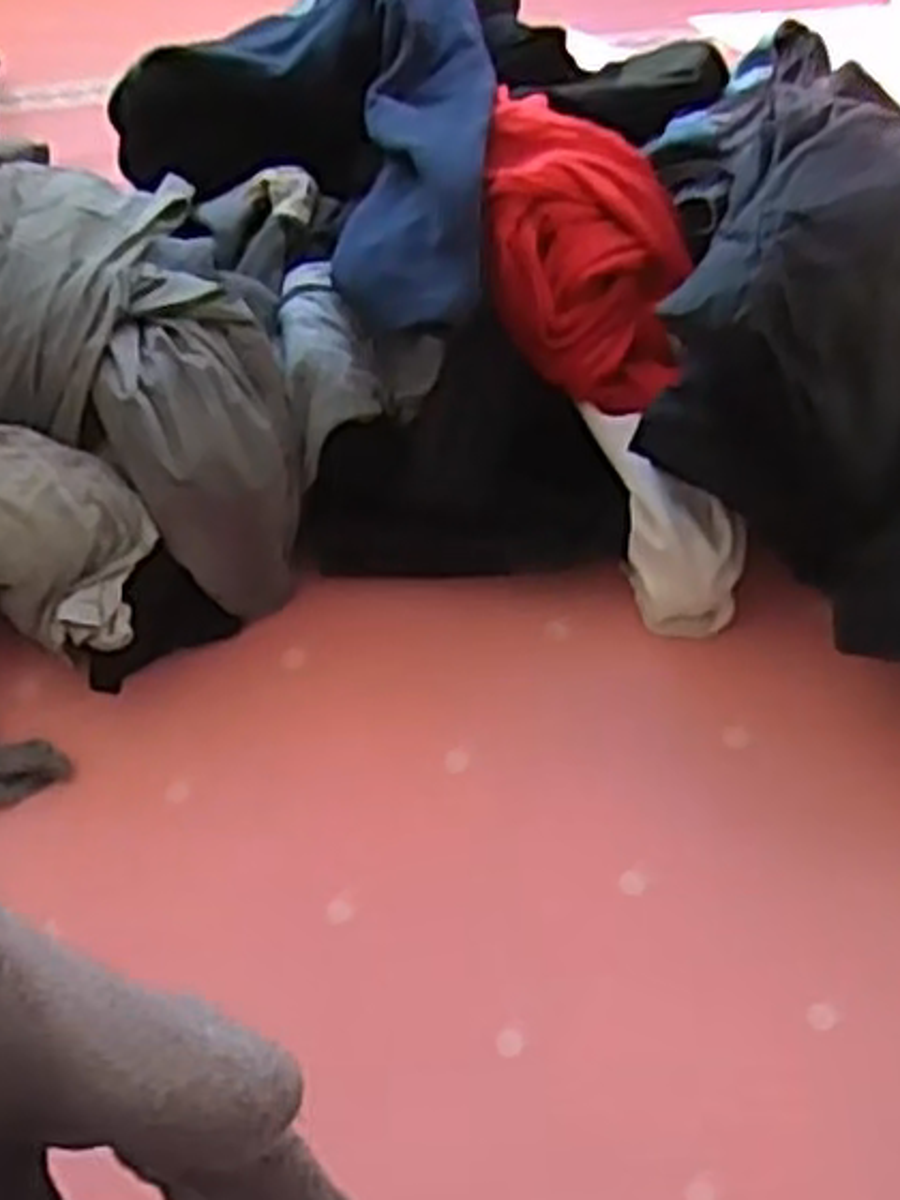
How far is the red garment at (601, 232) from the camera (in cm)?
108.8
